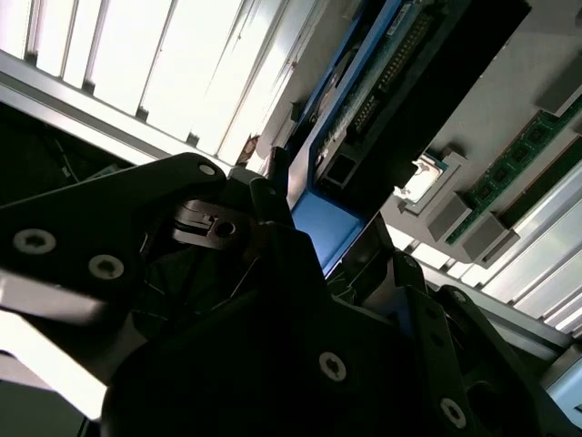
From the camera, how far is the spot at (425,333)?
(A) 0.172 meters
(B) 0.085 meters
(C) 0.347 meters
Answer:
B
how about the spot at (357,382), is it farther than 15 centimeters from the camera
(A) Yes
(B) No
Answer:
B
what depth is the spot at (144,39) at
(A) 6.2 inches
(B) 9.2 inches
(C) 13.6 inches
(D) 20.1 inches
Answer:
B
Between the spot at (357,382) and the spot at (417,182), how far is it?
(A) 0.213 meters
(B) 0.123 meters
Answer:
A
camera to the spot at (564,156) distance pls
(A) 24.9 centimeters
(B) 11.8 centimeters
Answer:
A
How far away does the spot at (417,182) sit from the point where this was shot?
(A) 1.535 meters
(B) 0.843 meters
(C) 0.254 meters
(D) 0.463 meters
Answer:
C
